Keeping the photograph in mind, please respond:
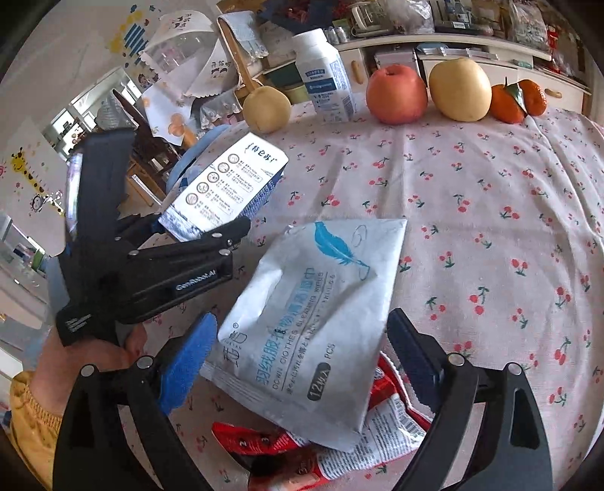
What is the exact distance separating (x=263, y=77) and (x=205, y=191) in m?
1.44

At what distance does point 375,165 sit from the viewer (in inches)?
8.03

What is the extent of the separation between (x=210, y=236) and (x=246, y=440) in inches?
5.15

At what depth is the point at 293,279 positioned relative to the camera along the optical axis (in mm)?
135

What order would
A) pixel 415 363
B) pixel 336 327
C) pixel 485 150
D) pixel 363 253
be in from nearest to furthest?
pixel 415 363
pixel 336 327
pixel 363 253
pixel 485 150

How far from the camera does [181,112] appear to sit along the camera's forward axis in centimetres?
104.7

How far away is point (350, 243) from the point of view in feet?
0.44

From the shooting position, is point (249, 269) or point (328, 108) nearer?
point (249, 269)

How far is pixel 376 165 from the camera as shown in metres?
0.20

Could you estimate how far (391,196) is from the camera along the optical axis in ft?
0.58

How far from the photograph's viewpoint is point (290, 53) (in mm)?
1047

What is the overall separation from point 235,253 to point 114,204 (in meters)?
0.13

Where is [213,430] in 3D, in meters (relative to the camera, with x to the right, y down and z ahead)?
(-0.049, 0.099, 0.092)

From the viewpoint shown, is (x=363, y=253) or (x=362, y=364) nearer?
(x=362, y=364)

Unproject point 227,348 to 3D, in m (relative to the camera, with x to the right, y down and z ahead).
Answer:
(-0.044, 0.055, 0.118)

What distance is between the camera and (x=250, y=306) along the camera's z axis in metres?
0.13

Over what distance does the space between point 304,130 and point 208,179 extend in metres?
0.18
